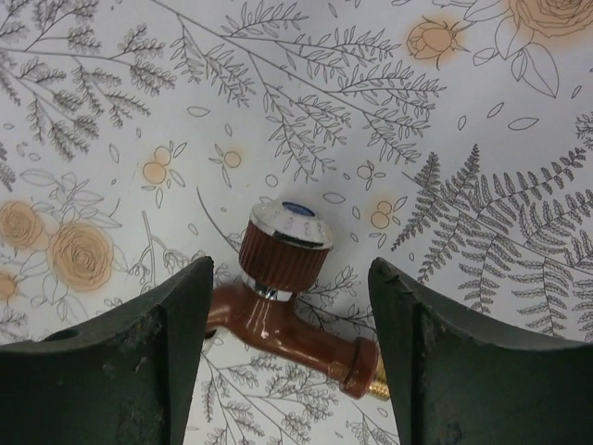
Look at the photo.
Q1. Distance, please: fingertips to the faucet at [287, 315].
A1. Distance is 29 millimetres.

